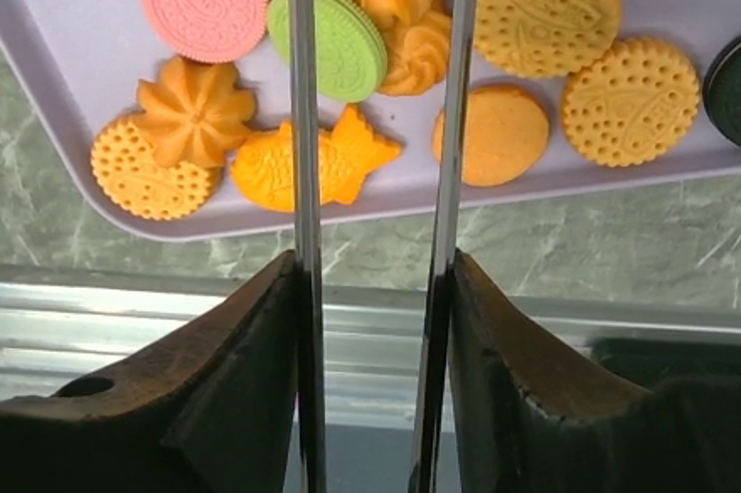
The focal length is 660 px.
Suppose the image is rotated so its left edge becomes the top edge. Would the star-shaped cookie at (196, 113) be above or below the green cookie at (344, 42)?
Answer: above
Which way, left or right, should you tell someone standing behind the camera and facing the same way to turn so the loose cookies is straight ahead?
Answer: right
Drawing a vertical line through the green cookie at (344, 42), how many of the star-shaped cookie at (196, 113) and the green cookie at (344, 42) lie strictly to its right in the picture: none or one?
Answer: none
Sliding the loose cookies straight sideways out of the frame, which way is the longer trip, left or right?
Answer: left
